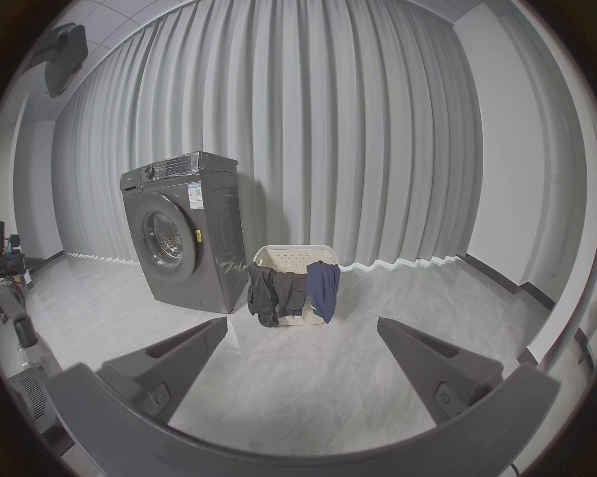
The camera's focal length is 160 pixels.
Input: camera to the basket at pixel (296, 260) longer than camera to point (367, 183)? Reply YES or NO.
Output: NO
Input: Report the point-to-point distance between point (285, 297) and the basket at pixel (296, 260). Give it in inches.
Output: 11.7 in
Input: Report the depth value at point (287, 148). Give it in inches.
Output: 41.7 in
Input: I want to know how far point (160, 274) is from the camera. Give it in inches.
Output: 28.1 in
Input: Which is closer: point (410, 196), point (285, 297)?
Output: Point (285, 297)
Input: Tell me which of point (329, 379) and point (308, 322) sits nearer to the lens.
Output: Point (329, 379)
